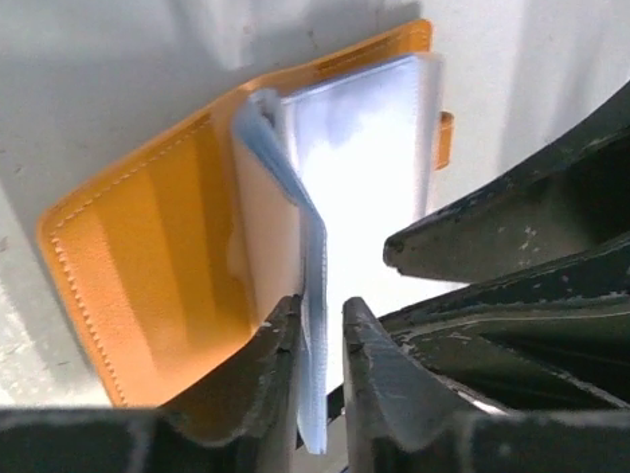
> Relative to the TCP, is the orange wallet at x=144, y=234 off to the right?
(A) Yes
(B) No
(B)
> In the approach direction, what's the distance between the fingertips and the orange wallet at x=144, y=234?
2.8 centimetres
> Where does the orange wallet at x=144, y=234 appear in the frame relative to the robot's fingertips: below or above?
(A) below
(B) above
(B)
